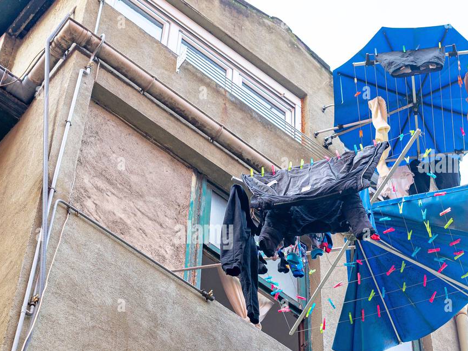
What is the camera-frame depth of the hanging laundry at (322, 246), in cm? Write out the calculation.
Edges: (316, 233), (316, 259)
True size parallel to the image plane ≈ 26.6 cm
Size in pixels = 259 − 233 = 26 px
Focal length ≈ 990 px
Depth = focal length × true size / size in pixels = 990 × 26.6 / 26 = 1012.8 cm
